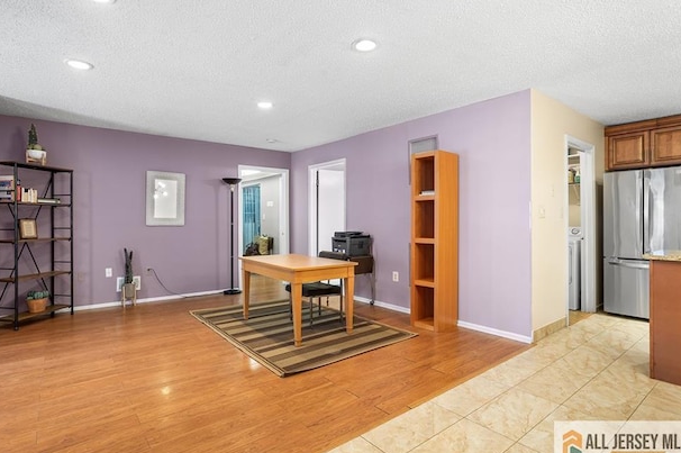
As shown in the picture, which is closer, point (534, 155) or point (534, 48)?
point (534, 48)

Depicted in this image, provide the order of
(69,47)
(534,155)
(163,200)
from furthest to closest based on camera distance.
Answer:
1. (163,200)
2. (534,155)
3. (69,47)

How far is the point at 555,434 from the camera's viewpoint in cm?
197

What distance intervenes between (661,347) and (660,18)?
2.24m

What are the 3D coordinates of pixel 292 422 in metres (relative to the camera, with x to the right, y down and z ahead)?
(-0.28, 1.13, 2.10)

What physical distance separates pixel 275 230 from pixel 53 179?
4.36m

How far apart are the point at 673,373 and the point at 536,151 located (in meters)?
2.05

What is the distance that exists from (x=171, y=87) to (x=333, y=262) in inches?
88.9

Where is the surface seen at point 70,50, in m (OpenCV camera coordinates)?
(-1.96, -1.28, 2.65)

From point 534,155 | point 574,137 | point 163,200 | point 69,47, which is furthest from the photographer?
point 163,200

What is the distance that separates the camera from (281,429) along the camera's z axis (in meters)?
2.02

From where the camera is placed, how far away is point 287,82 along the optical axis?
3.30m

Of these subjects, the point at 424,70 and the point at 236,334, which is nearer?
the point at 424,70

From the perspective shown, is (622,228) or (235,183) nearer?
(622,228)

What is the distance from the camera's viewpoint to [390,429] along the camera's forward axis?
2.01 m

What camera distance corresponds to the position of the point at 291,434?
1978 mm

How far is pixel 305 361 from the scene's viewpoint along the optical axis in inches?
116

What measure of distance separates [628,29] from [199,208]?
5.36 m

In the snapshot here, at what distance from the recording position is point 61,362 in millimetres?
2991

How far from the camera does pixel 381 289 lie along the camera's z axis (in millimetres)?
5006

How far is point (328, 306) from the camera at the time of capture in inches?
191

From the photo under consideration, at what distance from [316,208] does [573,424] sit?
4872mm

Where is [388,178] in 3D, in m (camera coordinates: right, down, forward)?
(0.64, -0.64, 4.89)
